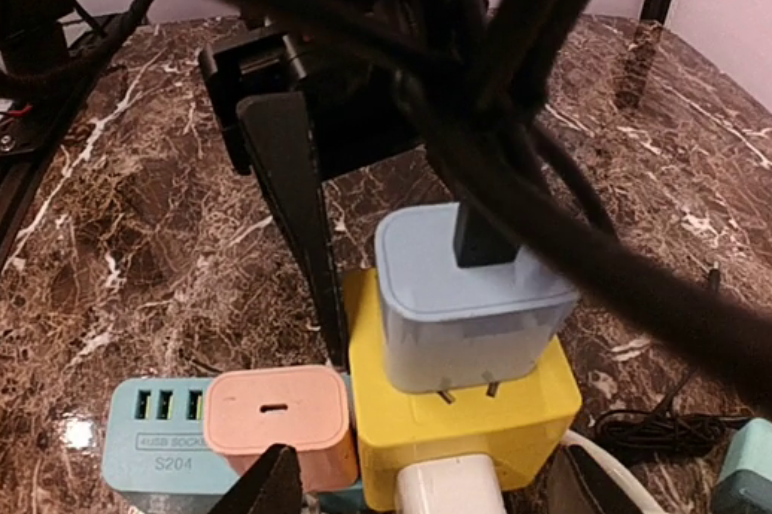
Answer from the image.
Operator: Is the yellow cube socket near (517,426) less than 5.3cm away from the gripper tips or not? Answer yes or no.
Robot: Yes.
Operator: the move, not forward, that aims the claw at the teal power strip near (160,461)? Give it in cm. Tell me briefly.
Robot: 9.6cm left and 5.8cm down.
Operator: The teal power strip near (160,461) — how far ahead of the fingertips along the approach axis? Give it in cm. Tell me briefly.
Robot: 3.8cm ahead.
